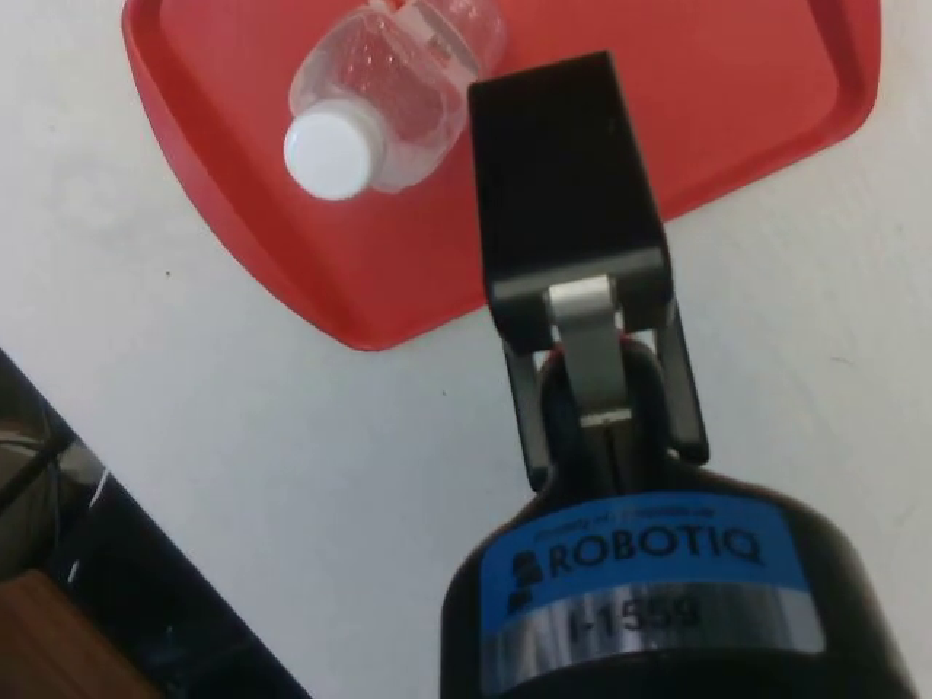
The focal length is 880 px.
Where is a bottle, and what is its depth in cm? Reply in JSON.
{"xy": [376, 101], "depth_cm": 33.1}
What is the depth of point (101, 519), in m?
1.165
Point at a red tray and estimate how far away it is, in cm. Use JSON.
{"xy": [743, 86], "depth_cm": 47.9}
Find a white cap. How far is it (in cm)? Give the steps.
Pixel: (335, 144)
Endpoints: (284, 149), (385, 149)
Size in the image = 385 - 284 = 101 px
Actual size ≈ 3.4 cm
Depth = focal length × actual size / size in the image = 880 × 3.4 / 101 = 29.6 cm
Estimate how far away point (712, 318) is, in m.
0.553
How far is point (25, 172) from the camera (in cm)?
58.4
